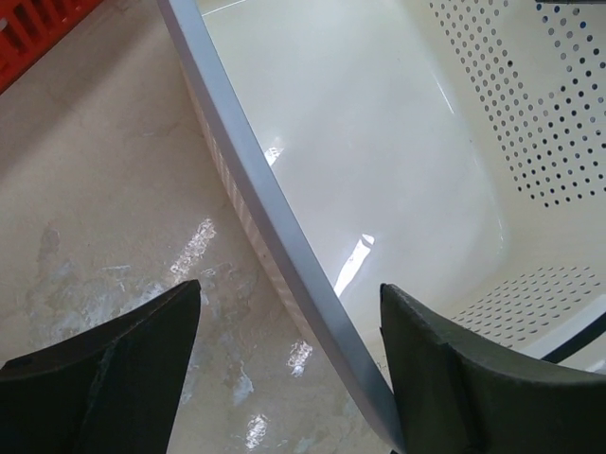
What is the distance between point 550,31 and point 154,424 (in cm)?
34.9

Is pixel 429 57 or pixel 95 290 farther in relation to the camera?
pixel 429 57

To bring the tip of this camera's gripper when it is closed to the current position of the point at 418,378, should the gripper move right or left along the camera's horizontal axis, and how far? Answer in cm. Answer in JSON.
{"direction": "right", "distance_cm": 3.7}

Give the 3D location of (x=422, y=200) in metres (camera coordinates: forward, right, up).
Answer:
(0.363, 0.112, 0.029)

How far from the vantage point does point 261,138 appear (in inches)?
13.19

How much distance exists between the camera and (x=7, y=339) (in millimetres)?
266

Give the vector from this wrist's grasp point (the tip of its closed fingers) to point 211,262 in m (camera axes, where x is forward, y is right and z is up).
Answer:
(0.160, -0.073, -0.003)

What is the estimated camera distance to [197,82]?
120mm

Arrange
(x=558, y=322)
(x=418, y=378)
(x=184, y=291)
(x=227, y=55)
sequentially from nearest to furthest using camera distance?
(x=418, y=378), (x=184, y=291), (x=558, y=322), (x=227, y=55)

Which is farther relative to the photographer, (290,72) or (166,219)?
(290,72)

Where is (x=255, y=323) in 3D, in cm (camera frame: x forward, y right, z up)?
(30.9, -4.5, -7.8)

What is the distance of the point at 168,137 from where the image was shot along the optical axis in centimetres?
31.6

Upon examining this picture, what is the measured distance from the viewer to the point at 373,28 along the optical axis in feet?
1.251

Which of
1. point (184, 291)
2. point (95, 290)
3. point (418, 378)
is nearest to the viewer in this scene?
point (418, 378)

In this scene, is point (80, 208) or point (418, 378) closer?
point (418, 378)

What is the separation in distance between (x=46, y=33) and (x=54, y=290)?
0.650 feet

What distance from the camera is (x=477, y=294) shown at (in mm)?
345

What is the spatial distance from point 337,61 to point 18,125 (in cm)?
28.3

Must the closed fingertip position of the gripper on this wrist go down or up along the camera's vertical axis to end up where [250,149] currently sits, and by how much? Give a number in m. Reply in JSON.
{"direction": "up", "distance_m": 0.049}

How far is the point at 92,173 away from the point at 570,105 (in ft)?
1.251

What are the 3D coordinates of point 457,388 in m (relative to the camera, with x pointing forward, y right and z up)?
(0.074, 0.030, -0.032)

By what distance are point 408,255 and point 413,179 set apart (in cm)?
7.6

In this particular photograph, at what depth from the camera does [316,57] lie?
360 millimetres

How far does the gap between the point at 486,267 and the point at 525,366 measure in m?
0.324

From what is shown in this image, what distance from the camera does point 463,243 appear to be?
1.201 ft

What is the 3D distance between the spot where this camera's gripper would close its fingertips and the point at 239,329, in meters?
0.175

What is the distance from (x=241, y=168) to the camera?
0.115 metres
